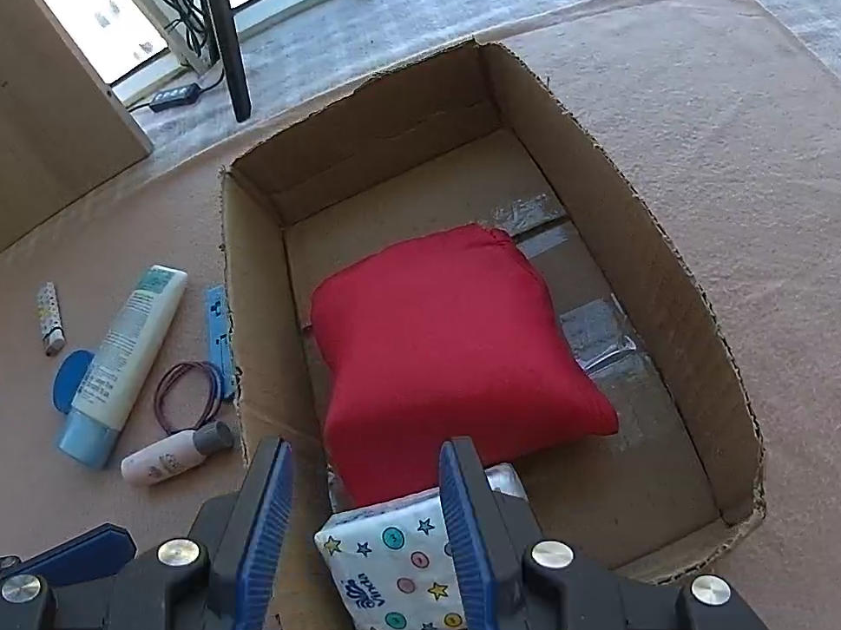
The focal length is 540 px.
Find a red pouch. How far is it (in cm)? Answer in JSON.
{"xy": [440, 336], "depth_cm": 20.2}
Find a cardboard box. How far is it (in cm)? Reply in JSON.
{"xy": [459, 136], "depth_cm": 30.1}
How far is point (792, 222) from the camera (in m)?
0.203
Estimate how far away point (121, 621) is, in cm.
6.0
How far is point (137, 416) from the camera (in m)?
0.320
